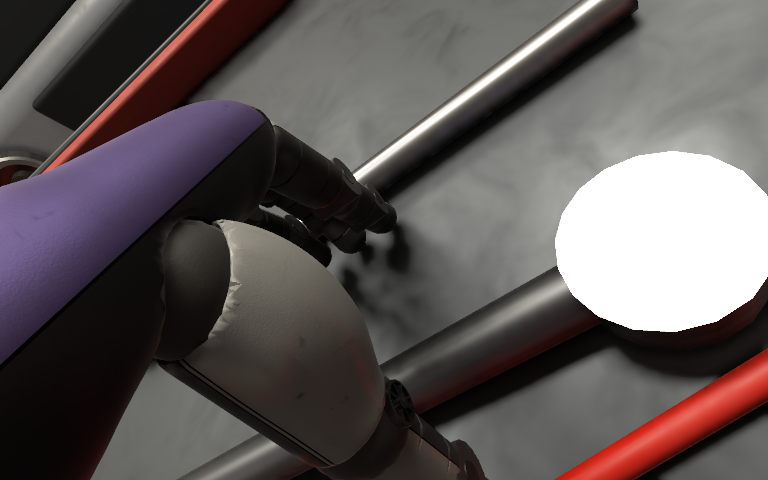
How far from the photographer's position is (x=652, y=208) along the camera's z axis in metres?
0.225

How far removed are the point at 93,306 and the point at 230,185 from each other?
69mm

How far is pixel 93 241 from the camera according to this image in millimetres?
100

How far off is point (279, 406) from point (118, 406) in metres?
0.047

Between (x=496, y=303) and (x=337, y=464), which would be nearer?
(x=337, y=464)

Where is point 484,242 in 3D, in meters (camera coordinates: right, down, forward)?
(0.066, 0.002, 0.313)

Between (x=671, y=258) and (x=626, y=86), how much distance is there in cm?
13.8

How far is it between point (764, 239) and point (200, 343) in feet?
0.713

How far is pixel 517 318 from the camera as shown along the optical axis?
0.796ft

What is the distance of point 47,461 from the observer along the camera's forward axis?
0.082m

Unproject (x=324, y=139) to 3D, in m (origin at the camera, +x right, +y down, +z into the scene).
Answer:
(-0.058, -0.097, 0.461)

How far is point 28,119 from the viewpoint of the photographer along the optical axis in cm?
215.3

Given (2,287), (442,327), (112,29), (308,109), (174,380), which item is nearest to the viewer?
(2,287)

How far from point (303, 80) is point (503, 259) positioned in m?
0.338

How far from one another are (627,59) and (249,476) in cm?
36.1

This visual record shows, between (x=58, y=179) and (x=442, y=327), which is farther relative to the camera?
(x=442, y=327)

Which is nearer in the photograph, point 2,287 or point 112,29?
point 2,287

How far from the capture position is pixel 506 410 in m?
0.262

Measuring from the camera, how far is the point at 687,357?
0.737ft

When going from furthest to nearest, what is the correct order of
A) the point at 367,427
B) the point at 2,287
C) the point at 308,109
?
the point at 308,109
the point at 367,427
the point at 2,287

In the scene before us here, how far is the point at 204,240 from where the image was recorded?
125mm

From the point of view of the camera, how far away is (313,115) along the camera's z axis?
0.488 meters

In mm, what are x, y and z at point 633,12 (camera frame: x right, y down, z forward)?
(161, -147, 308)
